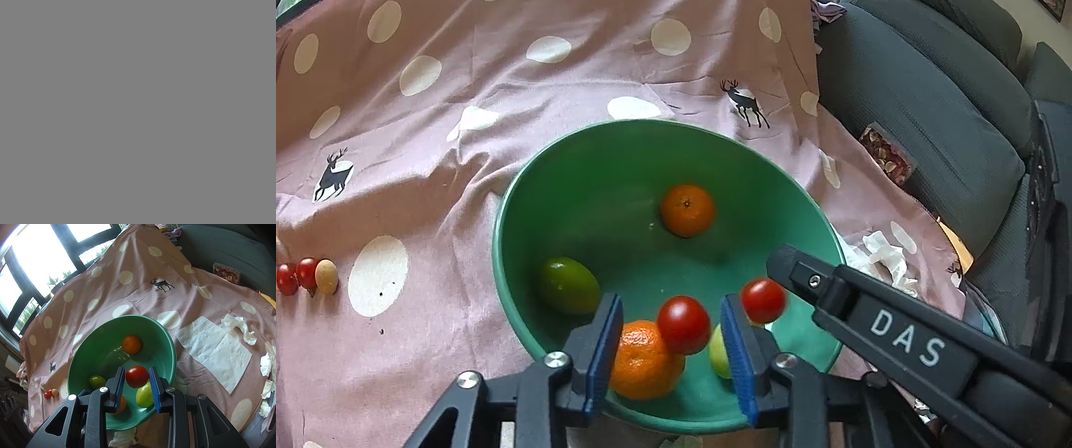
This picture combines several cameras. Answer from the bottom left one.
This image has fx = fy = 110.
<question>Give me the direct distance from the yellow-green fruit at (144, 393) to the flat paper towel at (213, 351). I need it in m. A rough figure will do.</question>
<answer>roughly 0.16 meters</answer>
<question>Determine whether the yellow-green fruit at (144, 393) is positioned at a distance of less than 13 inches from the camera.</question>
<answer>yes</answer>
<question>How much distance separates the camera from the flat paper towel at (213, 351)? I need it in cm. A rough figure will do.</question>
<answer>roughly 17 centimeters</answer>
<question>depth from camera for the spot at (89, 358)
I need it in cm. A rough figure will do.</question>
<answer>roughly 22 centimeters</answer>
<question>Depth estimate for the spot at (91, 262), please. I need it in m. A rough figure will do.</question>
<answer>roughly 0.88 meters</answer>
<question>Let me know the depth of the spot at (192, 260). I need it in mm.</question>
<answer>roughly 351 millimeters</answer>
